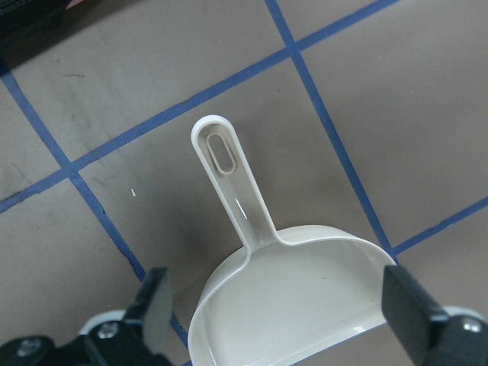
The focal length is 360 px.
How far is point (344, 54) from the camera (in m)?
0.343
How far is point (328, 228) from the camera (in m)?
0.359
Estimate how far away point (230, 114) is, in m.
0.342
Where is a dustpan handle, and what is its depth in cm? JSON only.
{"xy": [214, 137], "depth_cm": 34.5}
